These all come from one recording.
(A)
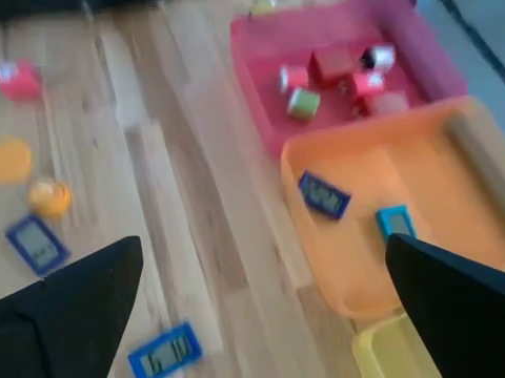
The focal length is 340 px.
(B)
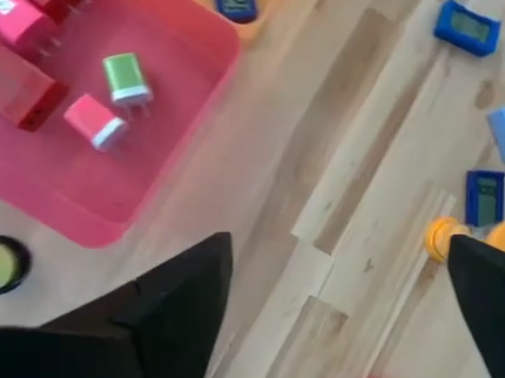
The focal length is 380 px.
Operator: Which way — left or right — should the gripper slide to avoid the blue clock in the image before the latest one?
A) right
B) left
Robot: A
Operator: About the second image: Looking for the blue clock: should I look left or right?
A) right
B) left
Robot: A
